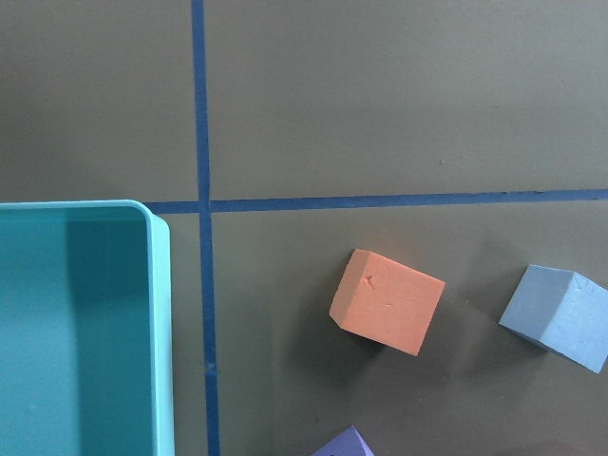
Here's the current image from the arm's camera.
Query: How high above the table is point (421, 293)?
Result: 2.3 inches.
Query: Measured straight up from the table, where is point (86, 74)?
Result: 0.0 inches.
